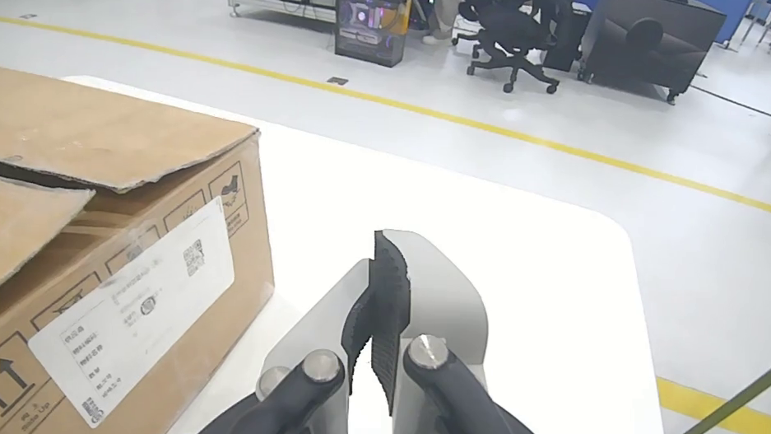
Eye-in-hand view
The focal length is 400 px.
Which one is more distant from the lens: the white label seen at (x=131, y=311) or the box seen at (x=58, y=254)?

white label

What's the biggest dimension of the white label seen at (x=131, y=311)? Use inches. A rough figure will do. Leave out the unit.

5

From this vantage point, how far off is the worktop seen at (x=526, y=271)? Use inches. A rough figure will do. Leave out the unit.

18

